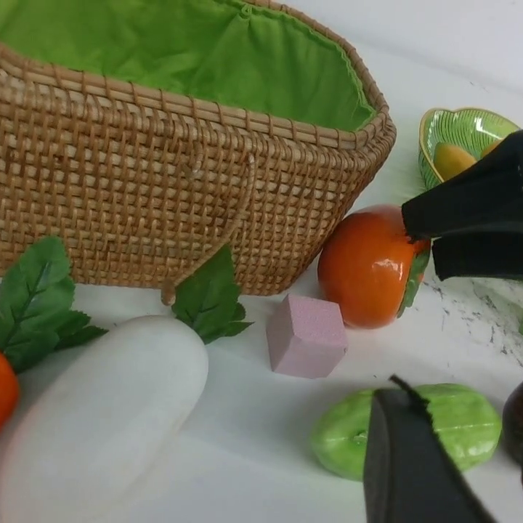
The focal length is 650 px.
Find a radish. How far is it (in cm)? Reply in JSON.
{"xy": [101, 423], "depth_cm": 27.2}
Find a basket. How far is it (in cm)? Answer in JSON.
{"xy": [152, 173], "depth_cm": 33.0}
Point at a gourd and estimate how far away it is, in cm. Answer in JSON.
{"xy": [465, 418], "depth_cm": 35.2}
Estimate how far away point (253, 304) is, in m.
0.425
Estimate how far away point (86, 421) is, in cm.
27.0
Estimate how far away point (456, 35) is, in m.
0.785
